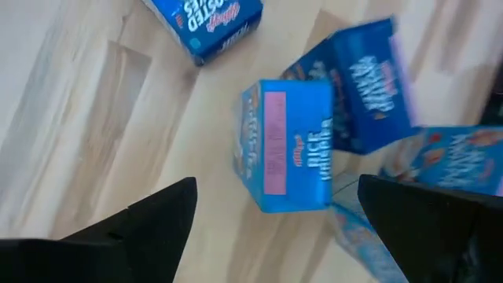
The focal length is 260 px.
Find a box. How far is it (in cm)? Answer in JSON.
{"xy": [284, 108], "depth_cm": 12.9}
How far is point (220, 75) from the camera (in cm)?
24.7
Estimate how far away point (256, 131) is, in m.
0.142
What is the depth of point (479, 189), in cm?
17.8
